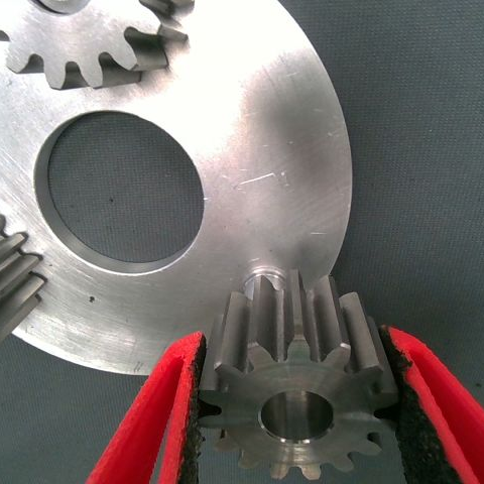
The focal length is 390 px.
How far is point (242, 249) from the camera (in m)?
0.121
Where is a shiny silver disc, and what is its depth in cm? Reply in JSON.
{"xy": [244, 96], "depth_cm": 10.2}
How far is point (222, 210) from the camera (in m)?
0.116
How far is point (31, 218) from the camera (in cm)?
11.9
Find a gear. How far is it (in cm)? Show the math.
Pixel: (297, 377)
Edge pixels: (205, 360), (396, 394)
Size in pixels = sqrt((396 - 205)^2 + (394 - 360)^2) = 194 px
Actual size: about 3.9 cm
Depth = focal length * actual size / size in pixels = 390 * 3.9 / 194 = 7.8 cm
